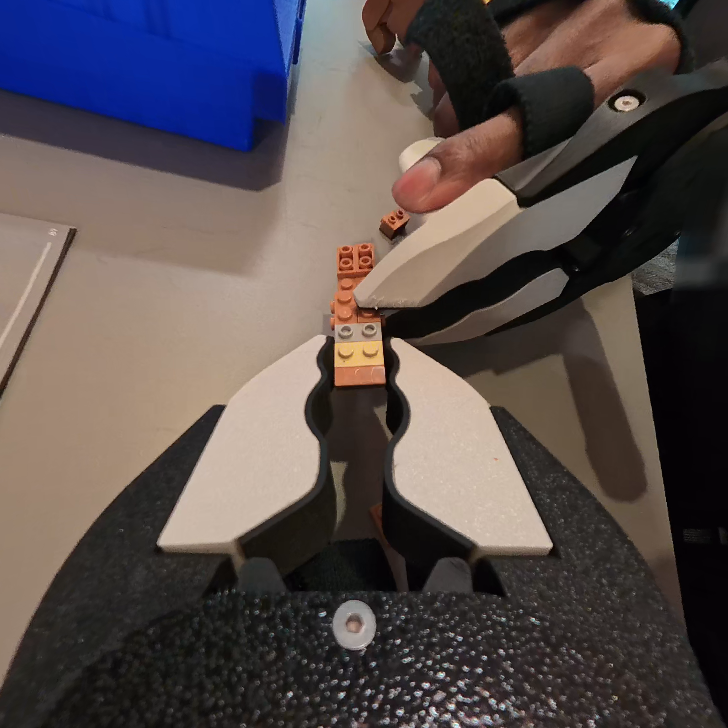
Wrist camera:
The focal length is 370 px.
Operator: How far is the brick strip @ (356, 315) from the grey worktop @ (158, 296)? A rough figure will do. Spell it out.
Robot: ten centimetres
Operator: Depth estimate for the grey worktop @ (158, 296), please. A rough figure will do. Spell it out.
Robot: seventeen centimetres
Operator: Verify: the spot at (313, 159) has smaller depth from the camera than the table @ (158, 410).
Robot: no
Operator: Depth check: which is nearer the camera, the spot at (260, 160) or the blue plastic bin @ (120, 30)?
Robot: the blue plastic bin @ (120, 30)
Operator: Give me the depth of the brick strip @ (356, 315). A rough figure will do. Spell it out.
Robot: thirteen centimetres
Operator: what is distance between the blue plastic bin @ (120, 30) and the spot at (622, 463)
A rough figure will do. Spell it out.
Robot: thirty-three centimetres
